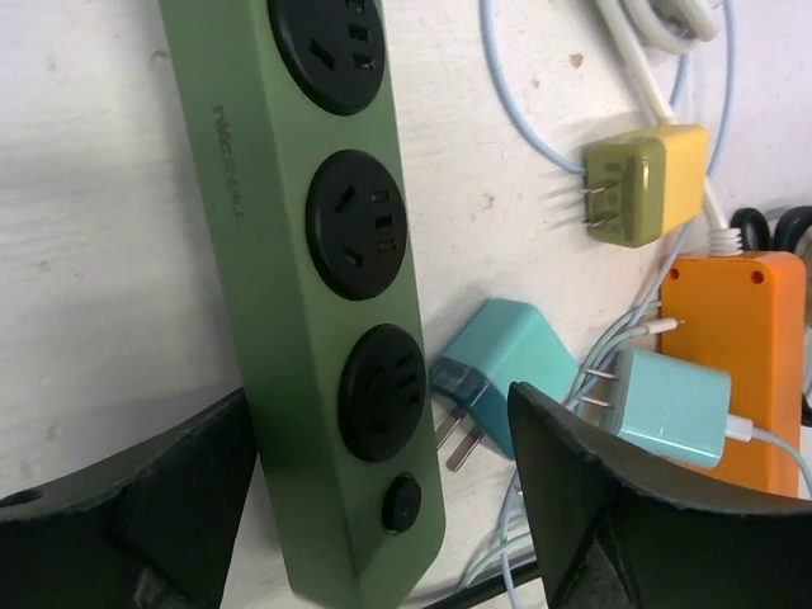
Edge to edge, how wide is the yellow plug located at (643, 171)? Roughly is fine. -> 5 cm
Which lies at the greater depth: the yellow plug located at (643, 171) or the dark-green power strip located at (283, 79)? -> the yellow plug
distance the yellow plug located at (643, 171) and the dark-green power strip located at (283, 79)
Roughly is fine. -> 14 cm
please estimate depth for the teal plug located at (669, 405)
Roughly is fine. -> 20 cm
